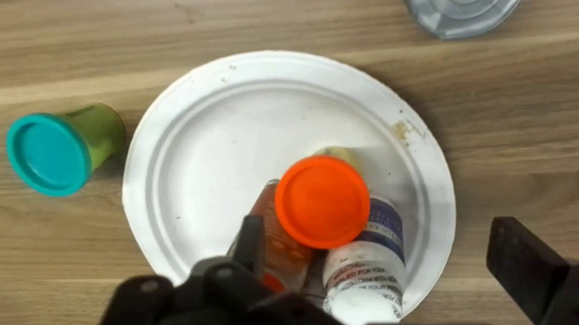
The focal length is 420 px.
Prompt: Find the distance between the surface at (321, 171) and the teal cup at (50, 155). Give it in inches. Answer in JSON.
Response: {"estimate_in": 6.4}

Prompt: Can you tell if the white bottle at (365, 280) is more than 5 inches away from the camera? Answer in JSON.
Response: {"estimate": true}

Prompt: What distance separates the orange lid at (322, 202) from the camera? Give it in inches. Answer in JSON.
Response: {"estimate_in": 8.8}

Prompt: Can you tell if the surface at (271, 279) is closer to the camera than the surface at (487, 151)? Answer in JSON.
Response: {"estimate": true}

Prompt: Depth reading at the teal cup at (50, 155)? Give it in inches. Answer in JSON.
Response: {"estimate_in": 10.0}

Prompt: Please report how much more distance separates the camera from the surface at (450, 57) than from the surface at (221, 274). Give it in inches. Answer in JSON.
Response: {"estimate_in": 4.8}

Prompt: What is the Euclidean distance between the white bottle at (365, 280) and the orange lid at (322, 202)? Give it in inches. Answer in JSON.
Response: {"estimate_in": 1.8}

